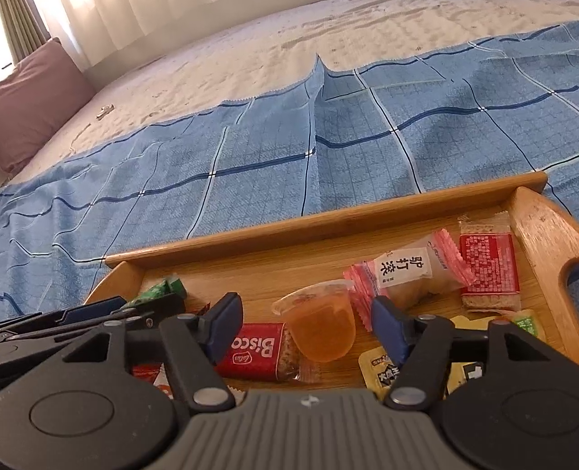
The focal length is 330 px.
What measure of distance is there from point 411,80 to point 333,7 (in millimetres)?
771

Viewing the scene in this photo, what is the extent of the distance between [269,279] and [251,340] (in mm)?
51

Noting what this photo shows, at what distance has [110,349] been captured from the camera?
7.3 cm

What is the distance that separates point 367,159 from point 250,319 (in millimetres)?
173

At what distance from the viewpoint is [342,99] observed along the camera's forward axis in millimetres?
375

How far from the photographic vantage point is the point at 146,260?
270 mm

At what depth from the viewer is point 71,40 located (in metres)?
1.157

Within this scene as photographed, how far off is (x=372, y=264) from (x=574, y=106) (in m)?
0.305

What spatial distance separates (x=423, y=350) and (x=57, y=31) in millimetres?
1843

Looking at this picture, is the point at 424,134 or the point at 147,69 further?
the point at 147,69

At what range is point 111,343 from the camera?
0.076m

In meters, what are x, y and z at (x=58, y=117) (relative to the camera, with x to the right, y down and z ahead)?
(-0.980, -0.473, 1.113)

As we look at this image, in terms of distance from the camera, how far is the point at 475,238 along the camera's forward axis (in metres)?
0.191

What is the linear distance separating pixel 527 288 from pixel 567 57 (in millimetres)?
417

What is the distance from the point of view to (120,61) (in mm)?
1273

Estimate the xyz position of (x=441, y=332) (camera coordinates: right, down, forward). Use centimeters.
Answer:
(4.0, 2.6, 8.1)

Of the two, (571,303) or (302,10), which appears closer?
(571,303)

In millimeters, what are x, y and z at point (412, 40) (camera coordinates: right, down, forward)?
(222, -356, 516)

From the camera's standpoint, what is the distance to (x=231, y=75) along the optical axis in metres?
0.655

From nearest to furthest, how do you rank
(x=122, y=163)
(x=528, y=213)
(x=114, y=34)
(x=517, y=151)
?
(x=528, y=213)
(x=517, y=151)
(x=122, y=163)
(x=114, y=34)

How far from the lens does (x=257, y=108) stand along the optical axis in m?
0.457

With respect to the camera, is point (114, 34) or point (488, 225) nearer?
point (488, 225)

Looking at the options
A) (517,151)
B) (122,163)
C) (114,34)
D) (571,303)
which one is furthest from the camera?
(114,34)
